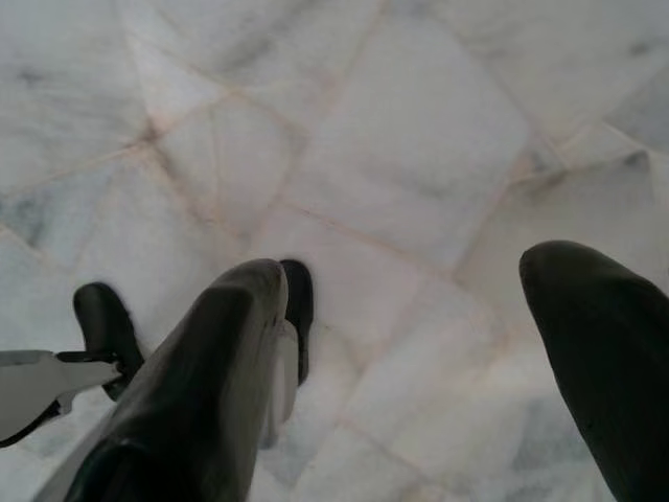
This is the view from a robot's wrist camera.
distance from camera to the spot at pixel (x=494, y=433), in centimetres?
Maybe 64.5cm.
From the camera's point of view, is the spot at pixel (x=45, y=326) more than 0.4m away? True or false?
true
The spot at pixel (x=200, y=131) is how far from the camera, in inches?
About 24.9in.
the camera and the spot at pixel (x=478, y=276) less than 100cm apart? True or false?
true
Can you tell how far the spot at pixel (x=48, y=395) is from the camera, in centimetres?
Estimated at 45.7cm.
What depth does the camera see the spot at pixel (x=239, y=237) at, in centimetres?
Its depth is about 64.2cm.
